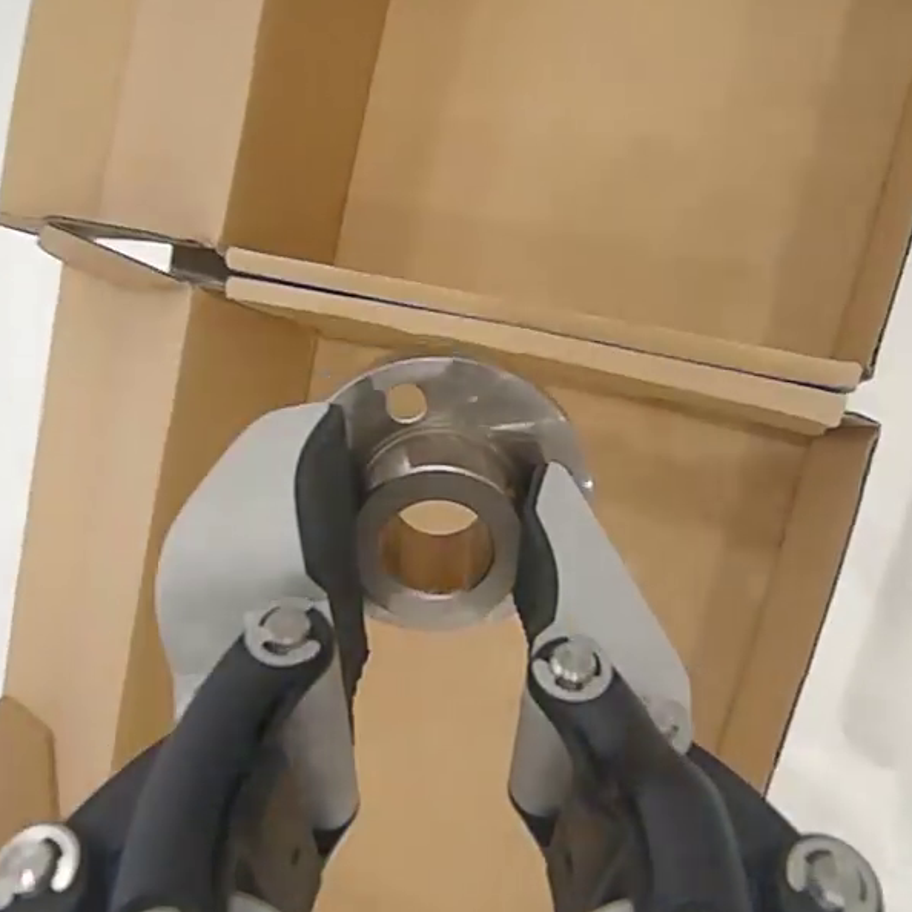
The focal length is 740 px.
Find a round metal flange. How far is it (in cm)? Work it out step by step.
Position in the image: (449, 439)
Edge pixels: (448, 358), (489, 615)
Span in the image = √((489 − 448)² + (615 − 358)²) = 260 px
True span ≈ 4.5 cm
Depth = focal length × true span ÷ span in the image = 740 × 4.5 ÷ 260 = 12.8 cm
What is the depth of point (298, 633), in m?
0.087
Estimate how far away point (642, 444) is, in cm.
27.5
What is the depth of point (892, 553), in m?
0.250
